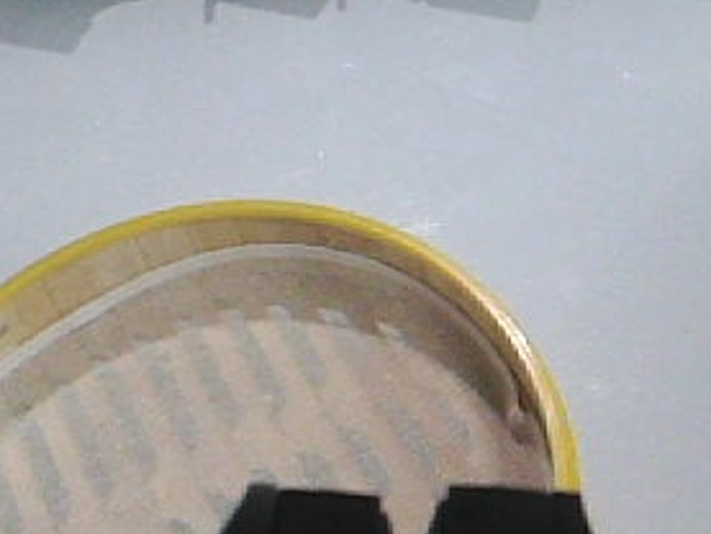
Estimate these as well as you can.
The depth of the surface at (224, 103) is 555 millimeters.
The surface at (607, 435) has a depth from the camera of 435 millimeters.
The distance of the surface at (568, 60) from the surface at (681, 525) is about 220 millimeters.
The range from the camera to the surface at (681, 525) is 411 millimeters.
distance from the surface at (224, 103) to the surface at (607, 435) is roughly 229 millimeters
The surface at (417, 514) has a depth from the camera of 400 millimeters.
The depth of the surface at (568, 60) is 543 millimeters.
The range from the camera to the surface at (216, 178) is 530 millimeters.
